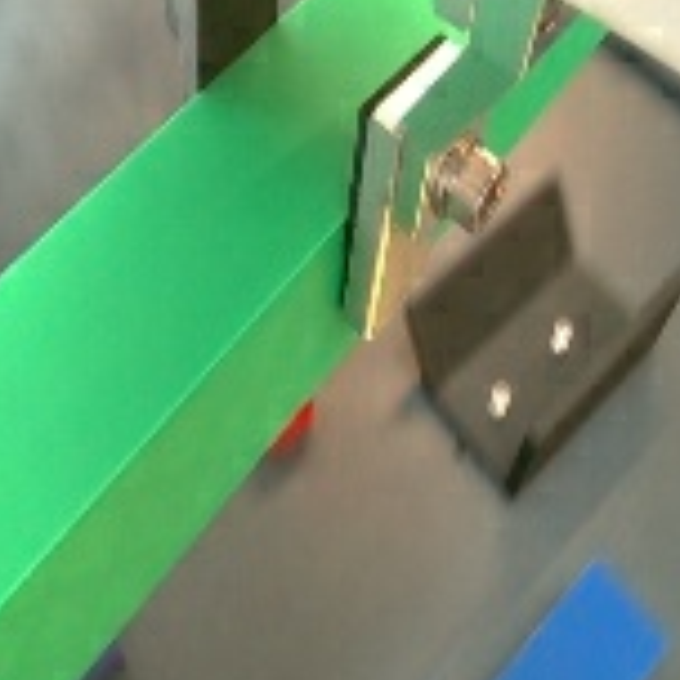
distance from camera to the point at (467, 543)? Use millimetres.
355
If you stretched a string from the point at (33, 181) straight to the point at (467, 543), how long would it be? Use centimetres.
28.2
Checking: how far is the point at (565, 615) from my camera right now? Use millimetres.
304
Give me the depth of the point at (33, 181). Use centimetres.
38.9
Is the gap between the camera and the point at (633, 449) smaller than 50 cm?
Yep.
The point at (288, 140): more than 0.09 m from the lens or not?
Yep.
